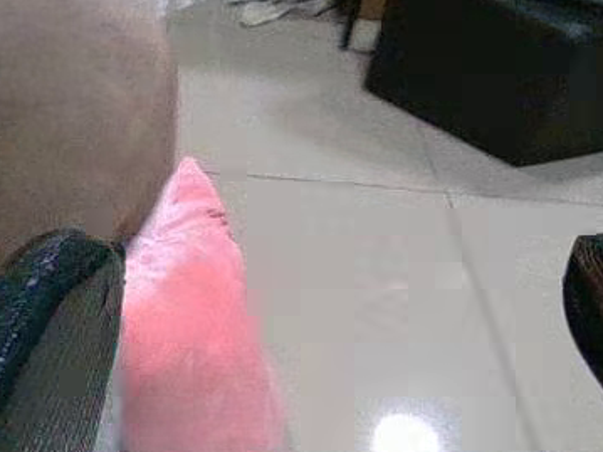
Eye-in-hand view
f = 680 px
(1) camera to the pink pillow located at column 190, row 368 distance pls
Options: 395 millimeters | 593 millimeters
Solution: 593 millimeters
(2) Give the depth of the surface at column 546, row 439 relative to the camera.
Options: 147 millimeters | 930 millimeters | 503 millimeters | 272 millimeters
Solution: 930 millimeters
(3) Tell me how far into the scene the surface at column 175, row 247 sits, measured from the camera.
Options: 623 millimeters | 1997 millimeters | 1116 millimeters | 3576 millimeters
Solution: 623 millimeters
